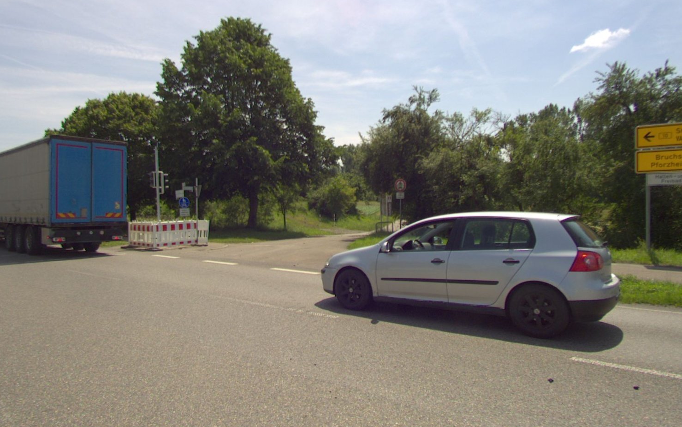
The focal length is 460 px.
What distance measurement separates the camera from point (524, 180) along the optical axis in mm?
18120

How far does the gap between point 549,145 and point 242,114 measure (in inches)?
696

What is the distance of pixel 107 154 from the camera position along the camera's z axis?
577 inches

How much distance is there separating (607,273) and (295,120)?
25.4 m

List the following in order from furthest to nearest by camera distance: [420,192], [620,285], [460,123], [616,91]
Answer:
[420,192]
[460,123]
[616,91]
[620,285]

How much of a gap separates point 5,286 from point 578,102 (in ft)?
64.8

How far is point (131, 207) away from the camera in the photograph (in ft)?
49.4

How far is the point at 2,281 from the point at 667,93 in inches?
843

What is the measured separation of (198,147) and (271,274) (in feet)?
62.5

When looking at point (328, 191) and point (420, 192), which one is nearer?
point (420, 192)

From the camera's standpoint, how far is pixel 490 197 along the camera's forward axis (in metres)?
21.8

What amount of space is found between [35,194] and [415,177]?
16889 mm

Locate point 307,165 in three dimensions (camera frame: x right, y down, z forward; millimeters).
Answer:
(-2234, -3059, 29720)

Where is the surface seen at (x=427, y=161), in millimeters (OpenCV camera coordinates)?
(4080, -2403, 22363)

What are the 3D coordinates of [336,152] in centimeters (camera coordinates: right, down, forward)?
(-36, -406, 3133)

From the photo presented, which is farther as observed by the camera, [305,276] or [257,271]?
[257,271]

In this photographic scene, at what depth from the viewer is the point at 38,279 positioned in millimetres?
10110

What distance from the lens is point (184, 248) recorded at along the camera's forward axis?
19.4m

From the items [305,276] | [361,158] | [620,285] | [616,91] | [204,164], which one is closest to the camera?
[620,285]

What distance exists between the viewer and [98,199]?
1445cm

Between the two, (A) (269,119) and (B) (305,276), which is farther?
(A) (269,119)

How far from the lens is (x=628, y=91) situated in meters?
18.3

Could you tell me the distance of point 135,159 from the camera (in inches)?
607
